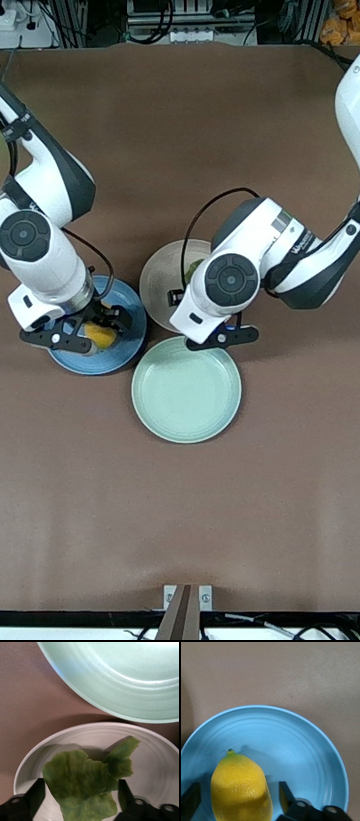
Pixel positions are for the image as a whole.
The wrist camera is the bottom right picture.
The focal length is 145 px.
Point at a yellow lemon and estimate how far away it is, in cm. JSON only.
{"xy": [241, 789], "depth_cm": 13.1}
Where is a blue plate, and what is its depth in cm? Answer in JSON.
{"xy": [304, 750], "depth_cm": 15.9}
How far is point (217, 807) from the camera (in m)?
0.134
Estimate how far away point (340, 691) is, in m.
0.156
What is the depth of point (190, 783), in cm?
17.5
